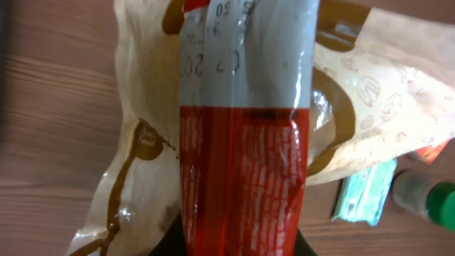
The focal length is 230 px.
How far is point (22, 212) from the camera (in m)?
0.313
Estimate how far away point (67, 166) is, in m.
0.315
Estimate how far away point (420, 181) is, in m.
0.358
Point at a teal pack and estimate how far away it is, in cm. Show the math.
Position in the image: (365, 187)
Edge pixels: (343, 182), (386, 196)
Size in pixels = √((386 − 343)² + (196 − 182)²) = 45 px
True size ≈ 7.5 cm
Depth = focal length × true size / size in pixels = 230 × 7.5 / 45 = 38.3 cm
